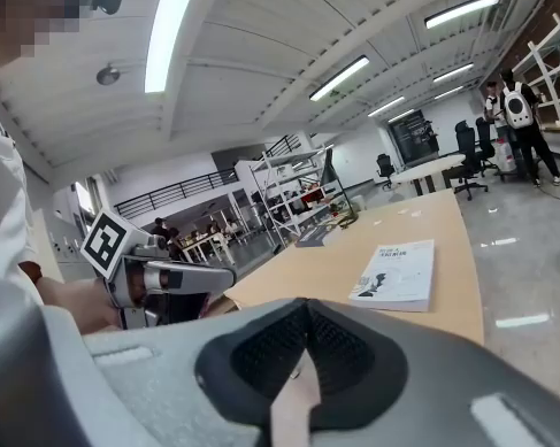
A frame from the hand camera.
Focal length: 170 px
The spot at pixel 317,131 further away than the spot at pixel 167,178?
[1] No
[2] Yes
[1]
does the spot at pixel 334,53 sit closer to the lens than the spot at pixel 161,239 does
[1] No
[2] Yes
[1]
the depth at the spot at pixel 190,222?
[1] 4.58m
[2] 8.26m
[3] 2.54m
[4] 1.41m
[2]
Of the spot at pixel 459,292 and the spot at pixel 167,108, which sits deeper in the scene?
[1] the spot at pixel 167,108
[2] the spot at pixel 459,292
[1]
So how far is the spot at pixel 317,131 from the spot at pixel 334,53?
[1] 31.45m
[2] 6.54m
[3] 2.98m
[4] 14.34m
[3]
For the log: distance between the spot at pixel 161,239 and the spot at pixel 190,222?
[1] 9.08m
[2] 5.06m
[1]
